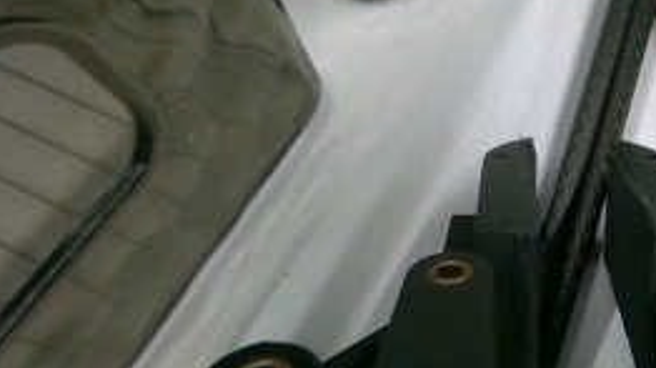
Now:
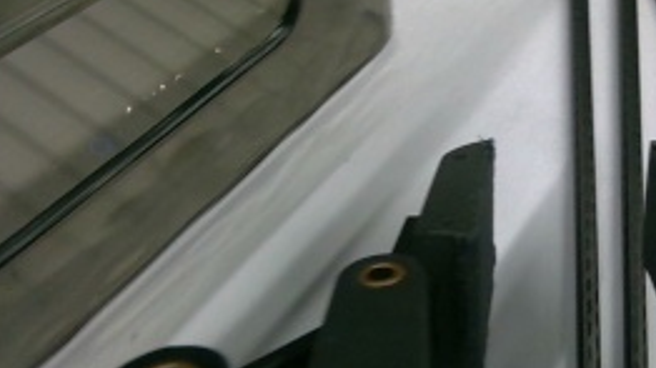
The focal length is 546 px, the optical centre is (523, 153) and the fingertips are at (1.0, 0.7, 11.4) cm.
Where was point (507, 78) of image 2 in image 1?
[473, 123]
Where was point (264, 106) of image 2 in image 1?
[154, 249]
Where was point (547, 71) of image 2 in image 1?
[521, 104]
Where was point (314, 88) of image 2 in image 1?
[230, 191]
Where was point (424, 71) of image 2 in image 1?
[369, 133]
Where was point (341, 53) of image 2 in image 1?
[257, 139]
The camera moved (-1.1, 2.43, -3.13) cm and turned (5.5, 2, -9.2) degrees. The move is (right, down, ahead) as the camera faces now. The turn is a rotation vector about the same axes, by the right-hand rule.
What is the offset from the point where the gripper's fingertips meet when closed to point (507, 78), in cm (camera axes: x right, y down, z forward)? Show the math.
In image 1: (473, 123)
Lens distortion: small
Without the rotation = (473, 123) rotated by (-5.5, -2, 9.2) degrees = (455, 166)
Shift in y = 166 - 78 = 88 px
Pixels from centre = 166 - 153 = 13 px
Depth = (focal length * move down - pixels from centre * move ahead) / shift = (546 * 2.43 - 13 * (-3.13)) / 88 = (1326.78 - (-40.69)) / 88 = 1367.47 / 88 = 15.5 cm
Right of the camera = (x - centre x) * depth / focal length = (507 - 523) * 15.5 / 546 = -0.5 cm
Down from the camera = (y - centre y) * depth / focal length = (78 - 153) * 15.5 / 546 = -2.1 cm
Offset = (right, down, depth) - fingertips = (-0.5, -2.1, 15.5) - (1.0, 0.7, 11.4) = (-1.5, -2.8, 4.1) cm
Would closing now pinch that exact spot? no
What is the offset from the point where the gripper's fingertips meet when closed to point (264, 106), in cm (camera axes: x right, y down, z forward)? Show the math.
In image 1: (154, 249)
Lens distortion: small
Without the rotation = (154, 249) rotated by (-5.5, -2, 9.2) degrees = (104, 242)
Shift in x = 104 - 264 = -160 px
Pixels from centre = 104 - 523 = -419 px
Depth = (focal length * move right - pixels from centre * move ahead) / shift = (546 * (-1.1) - (-419) * (-3.13)) / (-160) = (-600.6 - 1311.47) / (-160) = -1912.07 / (-160) = 12.0 cm
Right of the camera = (x - centre x) * depth / focal length = (264 - 523) * 12.0 / 546 = -5.7 cm
Down from the camera = (y - centre y) * depth / focal length = (106 - 153) * 12.0 / 546 = -1.0 cm
Offset = (right, down, depth) - fingertips = (-5.7, -1.0, 12.0) - (1.0, 0.7, 11.4) = (-6.7, -1.7, 0.6) cm
Would closing now pinch that exact spot? no
